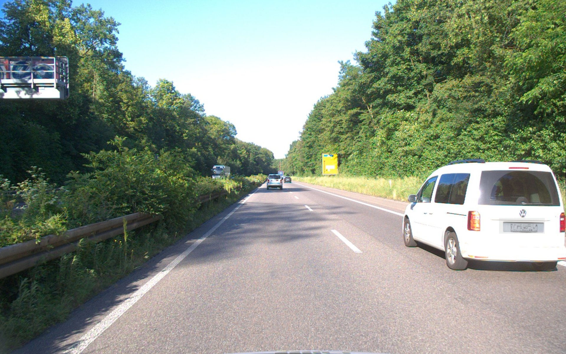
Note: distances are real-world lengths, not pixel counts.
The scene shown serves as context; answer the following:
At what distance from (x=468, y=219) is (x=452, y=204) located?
764 millimetres

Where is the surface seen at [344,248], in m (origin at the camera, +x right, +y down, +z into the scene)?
(1.24, 1.54, 10.30)

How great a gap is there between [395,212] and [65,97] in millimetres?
16681

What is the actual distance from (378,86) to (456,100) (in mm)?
19170

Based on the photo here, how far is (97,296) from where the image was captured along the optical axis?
6046 mm

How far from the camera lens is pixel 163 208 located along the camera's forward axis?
404 inches

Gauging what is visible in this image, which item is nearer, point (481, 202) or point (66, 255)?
point (66, 255)

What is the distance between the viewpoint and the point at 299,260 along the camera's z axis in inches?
351

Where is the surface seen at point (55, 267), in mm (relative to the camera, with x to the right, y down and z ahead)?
(-2878, 1102, 5903)

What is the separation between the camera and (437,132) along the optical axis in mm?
35767

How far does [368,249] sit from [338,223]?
18.5 ft

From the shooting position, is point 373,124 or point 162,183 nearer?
point 162,183

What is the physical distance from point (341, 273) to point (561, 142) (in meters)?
16.1

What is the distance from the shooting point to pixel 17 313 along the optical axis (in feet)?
16.4

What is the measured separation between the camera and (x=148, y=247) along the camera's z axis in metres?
9.18

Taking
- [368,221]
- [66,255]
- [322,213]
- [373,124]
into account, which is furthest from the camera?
[373,124]

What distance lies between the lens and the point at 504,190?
22.2 feet

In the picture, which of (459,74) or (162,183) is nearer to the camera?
(162,183)

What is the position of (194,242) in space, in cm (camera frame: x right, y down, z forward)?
(-215, 150, 1102)

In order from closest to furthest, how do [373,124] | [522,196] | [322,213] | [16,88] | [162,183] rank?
[522,196], [162,183], [322,213], [16,88], [373,124]

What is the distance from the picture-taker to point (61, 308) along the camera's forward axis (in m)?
5.02

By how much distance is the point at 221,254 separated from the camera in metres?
9.35

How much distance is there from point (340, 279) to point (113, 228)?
403 cm
